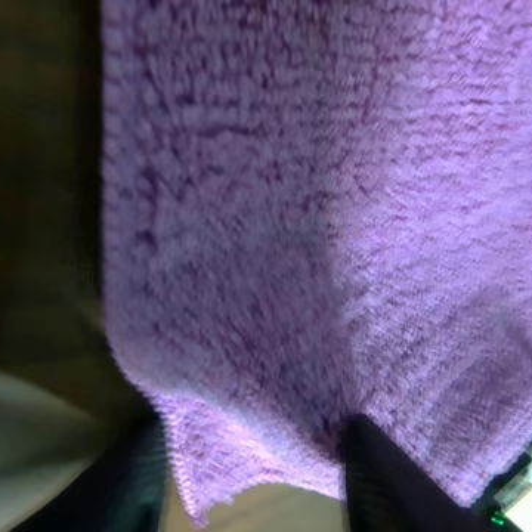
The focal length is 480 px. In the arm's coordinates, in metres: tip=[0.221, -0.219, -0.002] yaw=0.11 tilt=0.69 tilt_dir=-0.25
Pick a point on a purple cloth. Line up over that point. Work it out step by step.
Purple cloth: pixel (413, 175)
Spot straight below the gripper: (245, 436)
Gap right in the image ≈ 0.047 m
Gap up in the image ≈ 0.040 m
Image right, in the arm's axes = (cos(yaw), sin(yaw)) = (cos(0.11), sin(0.11)) = (0.994, 0.110)
Image up, in the arm's axes = (-sin(yaw), cos(yaw)) = (-0.110, 0.994)
Move = gap right · image right + gap up · image up = 0.047 · (0.994, 0.110) + 0.040 · (-0.110, 0.994) = (0.042, 0.045) m
Target = tip + move = (0.221, -0.219) + (0.042, 0.045) = (0.263, -0.174) m
Distance to move = √(0.042² + 0.045²) = 0.062 m
Already lined up (within 0.02 m)? 0.062 ≥ 0.02, so no
